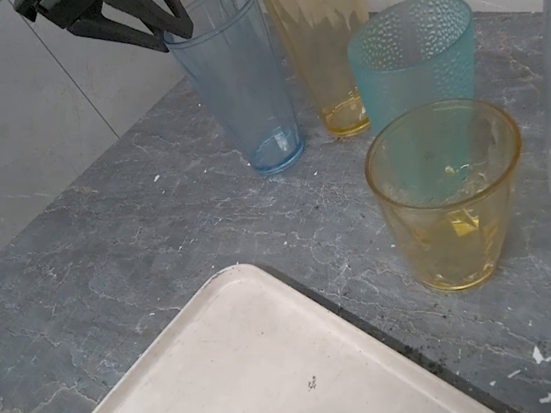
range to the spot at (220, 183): 46.3 cm
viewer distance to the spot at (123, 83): 72.1 cm
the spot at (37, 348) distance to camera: 41.4 cm
